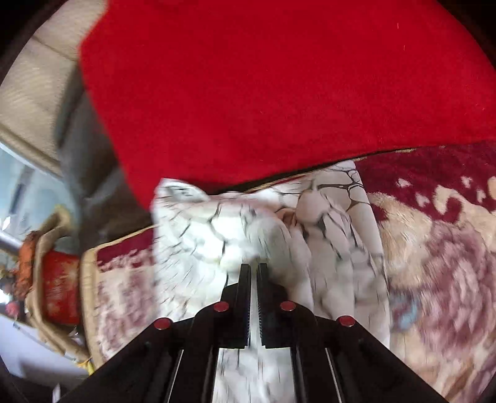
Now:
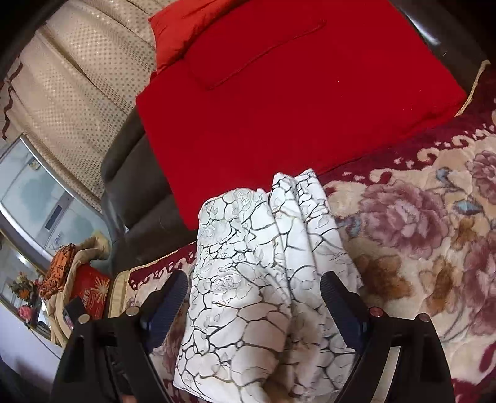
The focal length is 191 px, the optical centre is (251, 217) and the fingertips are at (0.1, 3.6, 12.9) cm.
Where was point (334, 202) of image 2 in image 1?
[384, 245]
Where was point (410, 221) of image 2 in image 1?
[466, 301]
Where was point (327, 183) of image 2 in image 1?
[372, 193]
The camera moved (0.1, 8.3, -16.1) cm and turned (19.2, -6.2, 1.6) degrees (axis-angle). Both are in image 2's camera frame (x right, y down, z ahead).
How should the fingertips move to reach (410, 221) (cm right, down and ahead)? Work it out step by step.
Same point in image 1: (466, 301)
Lens distortion: too large to triangulate
Depth by eye: about 17.9 cm
Right of the camera: about 20.3 cm
Down from the camera: about 0.4 cm
From the fingertips = (right, down, depth) - fingertips = (20.3, 0.4, 17.9) - (0.1, 3.6, 12.9) = (20.2, -3.2, 5.0) cm
If I closed now, would that point be between the fingertips? no
